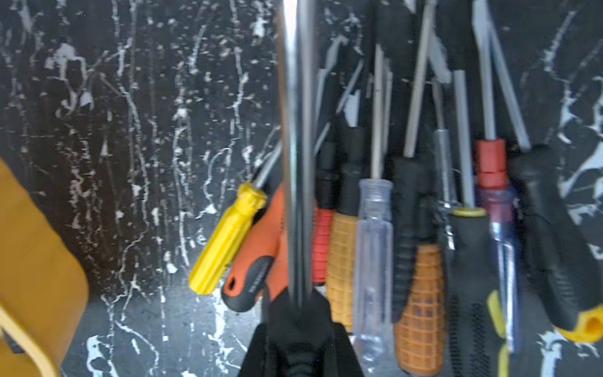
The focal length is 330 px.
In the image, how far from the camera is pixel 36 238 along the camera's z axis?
177 mm

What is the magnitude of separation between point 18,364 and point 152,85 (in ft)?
0.61

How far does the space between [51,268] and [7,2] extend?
171mm

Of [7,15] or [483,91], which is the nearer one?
[483,91]

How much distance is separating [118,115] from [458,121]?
0.20m

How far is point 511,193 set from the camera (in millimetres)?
157

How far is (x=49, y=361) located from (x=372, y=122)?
0.19 m

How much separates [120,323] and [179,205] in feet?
0.32

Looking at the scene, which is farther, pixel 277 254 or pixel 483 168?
pixel 277 254

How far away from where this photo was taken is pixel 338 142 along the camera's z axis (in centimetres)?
18.4

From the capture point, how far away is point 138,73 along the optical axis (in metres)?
0.20

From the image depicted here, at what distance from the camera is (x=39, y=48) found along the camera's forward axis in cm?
21.2

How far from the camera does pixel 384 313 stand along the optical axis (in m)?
0.15

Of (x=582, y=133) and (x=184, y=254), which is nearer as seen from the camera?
(x=582, y=133)

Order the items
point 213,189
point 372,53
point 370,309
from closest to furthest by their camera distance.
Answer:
point 370,309 → point 372,53 → point 213,189

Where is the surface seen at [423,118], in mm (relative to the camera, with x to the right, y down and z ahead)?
(65, -36, 173)

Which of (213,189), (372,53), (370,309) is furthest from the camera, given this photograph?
(213,189)

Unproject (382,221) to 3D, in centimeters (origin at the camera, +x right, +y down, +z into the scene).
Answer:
(3.7, 1.4, 15.3)

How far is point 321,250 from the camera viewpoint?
180mm

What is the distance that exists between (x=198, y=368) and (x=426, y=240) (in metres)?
0.17

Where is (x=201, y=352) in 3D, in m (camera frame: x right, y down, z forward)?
(-0.068, 0.103, 0.234)

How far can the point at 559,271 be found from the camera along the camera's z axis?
0.15 metres

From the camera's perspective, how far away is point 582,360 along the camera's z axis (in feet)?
0.60
